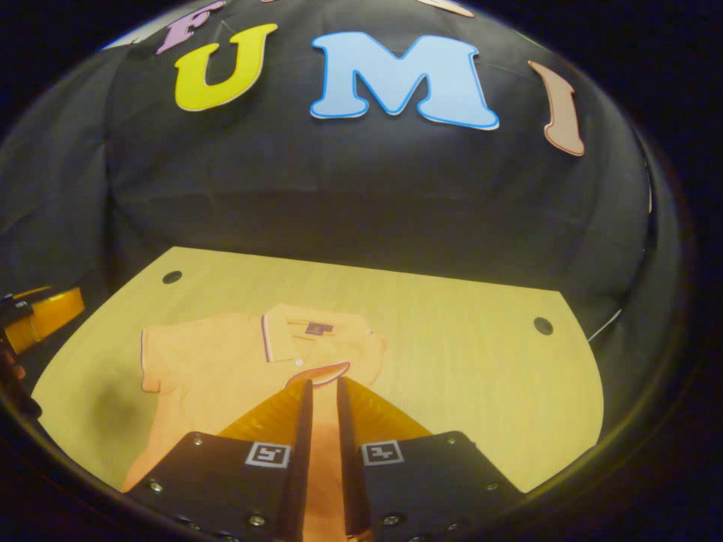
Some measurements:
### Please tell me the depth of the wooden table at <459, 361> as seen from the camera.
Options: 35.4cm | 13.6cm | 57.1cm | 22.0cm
35.4cm

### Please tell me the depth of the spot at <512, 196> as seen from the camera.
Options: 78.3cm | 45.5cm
45.5cm

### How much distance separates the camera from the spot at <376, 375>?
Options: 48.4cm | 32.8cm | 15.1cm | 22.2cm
32.8cm

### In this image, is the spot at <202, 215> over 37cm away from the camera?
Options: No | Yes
Yes

